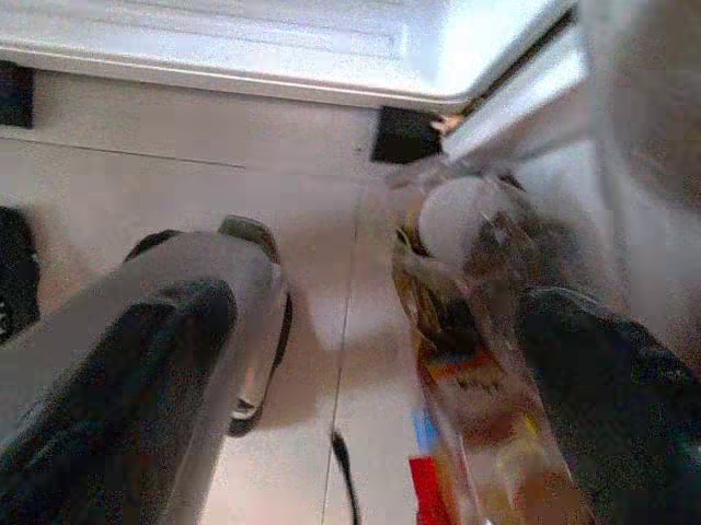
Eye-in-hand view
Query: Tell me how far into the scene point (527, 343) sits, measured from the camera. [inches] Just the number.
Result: 4.0
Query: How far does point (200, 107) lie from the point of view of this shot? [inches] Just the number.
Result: 21.7
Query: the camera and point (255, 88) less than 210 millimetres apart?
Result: no
